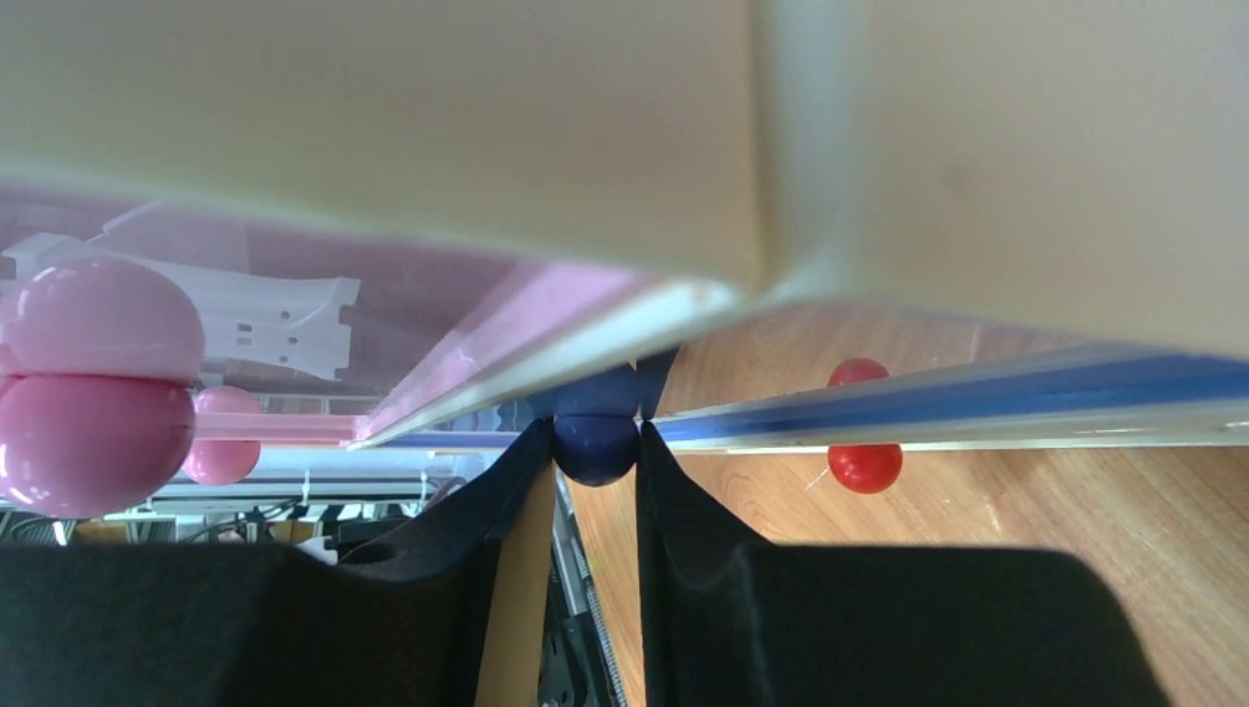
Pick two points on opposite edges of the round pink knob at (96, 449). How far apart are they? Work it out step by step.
Actual span ~ 1.6 cm
Edges: (96, 377), (96, 516)
Apparent span = 516 - 377 = 139 px
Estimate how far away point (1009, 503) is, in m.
0.173
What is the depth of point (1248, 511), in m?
0.130
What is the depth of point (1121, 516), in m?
0.149
